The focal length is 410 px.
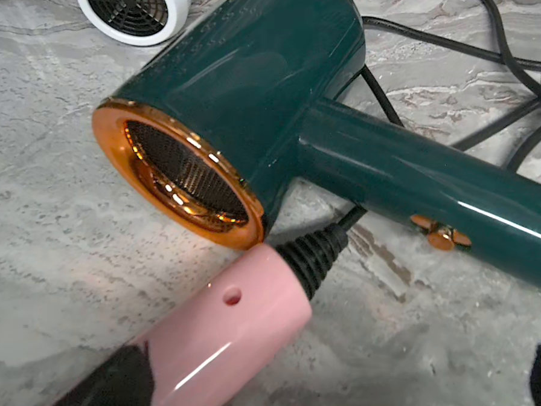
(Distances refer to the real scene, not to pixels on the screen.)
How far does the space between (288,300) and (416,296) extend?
0.179 feet

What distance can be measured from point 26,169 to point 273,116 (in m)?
0.151

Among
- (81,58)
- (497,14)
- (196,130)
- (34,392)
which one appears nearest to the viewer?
(196,130)

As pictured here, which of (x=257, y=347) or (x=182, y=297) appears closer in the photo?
(x=257, y=347)

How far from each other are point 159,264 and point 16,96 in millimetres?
160

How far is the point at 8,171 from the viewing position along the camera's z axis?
238 millimetres

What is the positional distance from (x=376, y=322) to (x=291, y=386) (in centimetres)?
3.7

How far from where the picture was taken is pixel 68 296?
192 mm

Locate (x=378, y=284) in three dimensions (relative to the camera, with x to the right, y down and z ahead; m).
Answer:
(0.045, 0.030, 0.165)

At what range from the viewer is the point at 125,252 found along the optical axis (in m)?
0.198

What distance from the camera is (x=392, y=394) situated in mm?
145

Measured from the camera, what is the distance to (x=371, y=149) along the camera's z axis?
0.490ft

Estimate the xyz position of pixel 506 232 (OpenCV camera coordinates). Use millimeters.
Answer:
(81, 10, 129)

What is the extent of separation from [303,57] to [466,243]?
3.70 inches

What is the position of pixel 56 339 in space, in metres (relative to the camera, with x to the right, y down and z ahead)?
(-0.079, 0.047, 0.183)

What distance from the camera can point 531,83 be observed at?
0.648 feet

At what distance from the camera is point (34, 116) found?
0.259 meters

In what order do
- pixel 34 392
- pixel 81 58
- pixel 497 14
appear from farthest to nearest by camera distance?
pixel 81 58 > pixel 497 14 > pixel 34 392

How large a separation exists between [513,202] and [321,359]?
0.286 ft

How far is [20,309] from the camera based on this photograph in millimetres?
193

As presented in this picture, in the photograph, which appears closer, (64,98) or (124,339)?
(124,339)

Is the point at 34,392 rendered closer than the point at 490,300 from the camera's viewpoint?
No

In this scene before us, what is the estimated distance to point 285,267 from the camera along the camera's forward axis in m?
0.146
